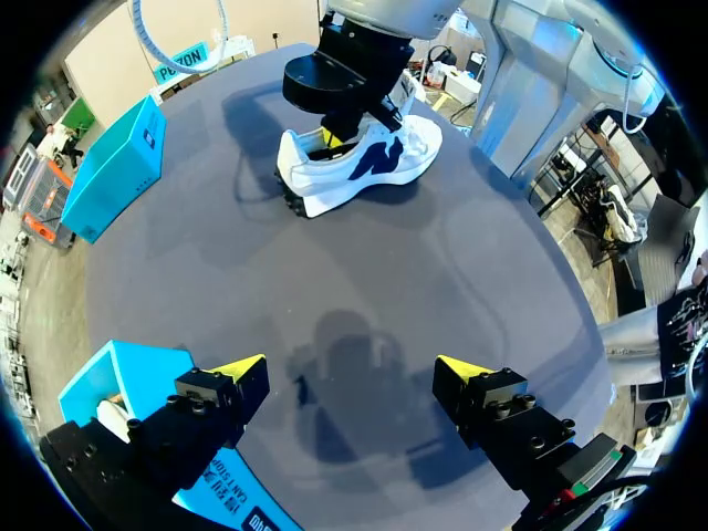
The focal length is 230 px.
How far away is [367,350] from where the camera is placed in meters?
0.27

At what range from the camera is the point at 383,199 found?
343 millimetres

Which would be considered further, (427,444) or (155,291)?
(155,291)

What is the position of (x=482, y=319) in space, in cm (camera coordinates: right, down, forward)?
(18.1, 6.7, 28.4)

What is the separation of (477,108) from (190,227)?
0.97m

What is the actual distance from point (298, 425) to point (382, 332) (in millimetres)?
160

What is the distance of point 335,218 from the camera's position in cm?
33.1

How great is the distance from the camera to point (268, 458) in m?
0.22

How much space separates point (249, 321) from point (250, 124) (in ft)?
1.42

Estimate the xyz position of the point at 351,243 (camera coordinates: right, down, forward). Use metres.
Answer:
(-0.001, -0.037, 0.318)

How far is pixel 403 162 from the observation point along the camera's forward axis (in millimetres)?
319

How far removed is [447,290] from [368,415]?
7.55 inches

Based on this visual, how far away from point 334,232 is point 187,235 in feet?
0.84

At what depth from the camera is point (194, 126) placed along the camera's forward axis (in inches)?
17.20

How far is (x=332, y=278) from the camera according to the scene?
302 mm

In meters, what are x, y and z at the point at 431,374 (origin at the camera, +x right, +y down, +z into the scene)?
(0.100, 0.130, 0.261)

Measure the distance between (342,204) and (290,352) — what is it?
221mm

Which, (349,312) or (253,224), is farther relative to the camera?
(253,224)

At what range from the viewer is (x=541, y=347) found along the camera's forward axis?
0.873 ft

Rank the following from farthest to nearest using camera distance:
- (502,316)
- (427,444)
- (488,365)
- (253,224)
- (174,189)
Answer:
(174,189) → (253,224) → (502,316) → (488,365) → (427,444)

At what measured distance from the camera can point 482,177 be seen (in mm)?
369

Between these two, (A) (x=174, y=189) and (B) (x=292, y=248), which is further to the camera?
(A) (x=174, y=189)

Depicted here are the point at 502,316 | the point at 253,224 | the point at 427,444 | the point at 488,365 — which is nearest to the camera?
the point at 427,444
